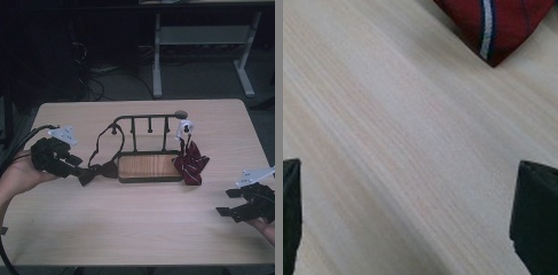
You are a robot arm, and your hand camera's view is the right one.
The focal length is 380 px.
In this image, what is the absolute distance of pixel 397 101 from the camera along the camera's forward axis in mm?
175

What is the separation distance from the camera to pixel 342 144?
164mm

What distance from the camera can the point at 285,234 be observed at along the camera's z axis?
0.08 meters

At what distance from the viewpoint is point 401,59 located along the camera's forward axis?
0.18 metres

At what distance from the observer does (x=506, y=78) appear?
0.603 ft

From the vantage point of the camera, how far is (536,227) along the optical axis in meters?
0.09

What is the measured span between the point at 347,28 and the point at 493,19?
70 millimetres

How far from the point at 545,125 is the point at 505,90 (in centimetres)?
2.4

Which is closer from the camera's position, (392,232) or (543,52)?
(392,232)

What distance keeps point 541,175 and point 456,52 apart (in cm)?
10.7

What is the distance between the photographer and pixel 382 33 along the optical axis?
19.0 cm

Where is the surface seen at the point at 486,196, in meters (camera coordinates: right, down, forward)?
(0.026, 0.025, 0.159)

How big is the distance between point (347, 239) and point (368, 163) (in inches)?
1.33

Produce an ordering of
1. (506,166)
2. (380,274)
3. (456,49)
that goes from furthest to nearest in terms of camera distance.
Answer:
(456,49)
(506,166)
(380,274)

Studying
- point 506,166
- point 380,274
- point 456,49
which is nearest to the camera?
point 380,274

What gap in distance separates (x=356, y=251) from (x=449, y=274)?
0.122 ft

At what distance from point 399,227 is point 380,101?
5.9cm

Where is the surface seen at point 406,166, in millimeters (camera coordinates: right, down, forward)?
(-6, 13, 162)

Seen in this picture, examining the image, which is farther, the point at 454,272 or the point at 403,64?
the point at 403,64

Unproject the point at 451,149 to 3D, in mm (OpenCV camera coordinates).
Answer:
(13, 5, 167)

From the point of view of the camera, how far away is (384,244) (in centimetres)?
14.7

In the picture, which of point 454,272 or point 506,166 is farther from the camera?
point 506,166

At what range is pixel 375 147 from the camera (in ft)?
0.54
